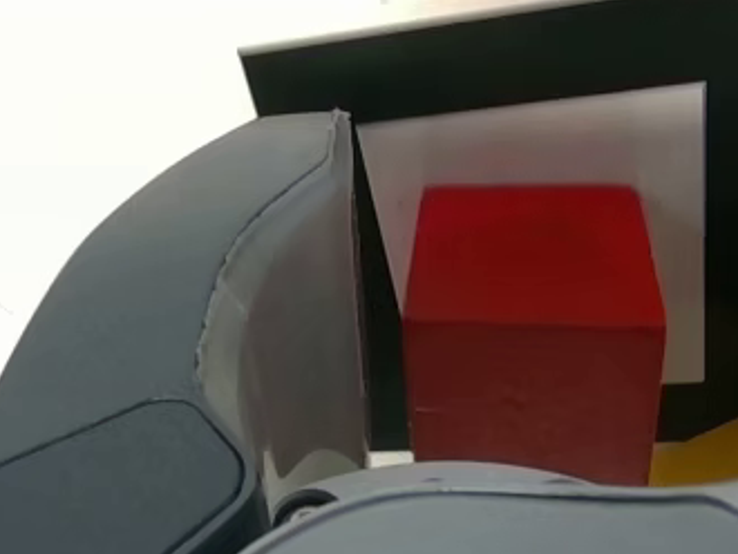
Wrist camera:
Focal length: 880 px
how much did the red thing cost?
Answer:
i can't tell its price from a photo.
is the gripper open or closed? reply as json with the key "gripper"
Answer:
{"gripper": "open"}
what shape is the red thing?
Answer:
a cube
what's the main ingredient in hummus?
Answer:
chickpeas
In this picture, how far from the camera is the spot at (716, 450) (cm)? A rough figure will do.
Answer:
Around 20 cm.
